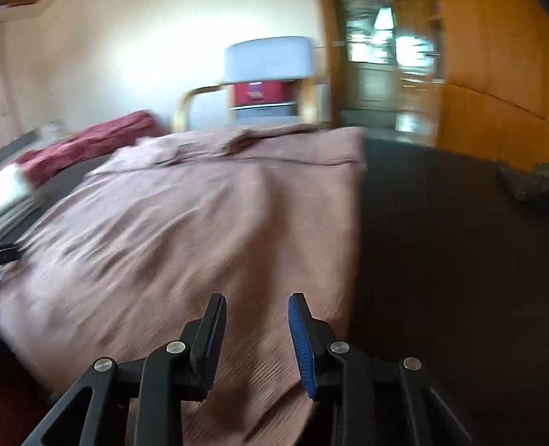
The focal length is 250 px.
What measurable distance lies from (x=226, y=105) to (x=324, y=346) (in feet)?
9.056

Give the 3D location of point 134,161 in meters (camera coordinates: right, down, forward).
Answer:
(-0.293, -0.135, 0.454)

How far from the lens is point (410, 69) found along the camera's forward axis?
1910 millimetres

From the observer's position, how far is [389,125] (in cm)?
265.4

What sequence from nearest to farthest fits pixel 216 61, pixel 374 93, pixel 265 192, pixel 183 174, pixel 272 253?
pixel 272 253 → pixel 265 192 → pixel 183 174 → pixel 216 61 → pixel 374 93

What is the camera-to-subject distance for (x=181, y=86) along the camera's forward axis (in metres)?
2.300

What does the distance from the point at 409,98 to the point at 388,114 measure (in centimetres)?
65.4

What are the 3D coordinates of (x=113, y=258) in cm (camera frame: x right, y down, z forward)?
(-17.0, 3.5, 22.0)

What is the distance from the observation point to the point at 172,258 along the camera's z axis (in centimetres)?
20.8

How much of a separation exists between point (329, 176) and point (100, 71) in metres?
3.388

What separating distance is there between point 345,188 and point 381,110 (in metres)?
3.238

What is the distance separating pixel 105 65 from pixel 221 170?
3.194 metres

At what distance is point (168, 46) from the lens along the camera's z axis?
201.4cm

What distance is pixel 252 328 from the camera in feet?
0.476

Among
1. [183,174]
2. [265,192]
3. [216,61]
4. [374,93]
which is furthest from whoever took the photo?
[374,93]

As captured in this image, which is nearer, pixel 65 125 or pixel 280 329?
pixel 280 329

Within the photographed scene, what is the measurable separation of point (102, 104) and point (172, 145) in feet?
10.152

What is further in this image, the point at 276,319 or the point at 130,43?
the point at 130,43

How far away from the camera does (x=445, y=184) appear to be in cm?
33.4

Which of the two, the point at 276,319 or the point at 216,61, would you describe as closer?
the point at 276,319

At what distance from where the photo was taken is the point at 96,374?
2.15 inches

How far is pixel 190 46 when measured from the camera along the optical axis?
203.6 centimetres

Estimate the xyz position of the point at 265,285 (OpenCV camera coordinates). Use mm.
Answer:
(-6, 45, 174)
